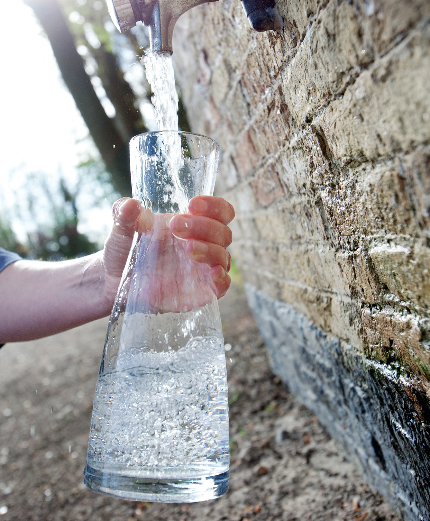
What is the distance between the camera and the glass carafe, in m? 0.40 m.
How far does the glass carafe at (162, 345) sit from point (205, 253), in m? 0.08 m.
What depth would a depth sensor at the camera report for point (204, 306), in m? 0.42 m.
is point (205, 253) further away than 0.8 m from cam No.
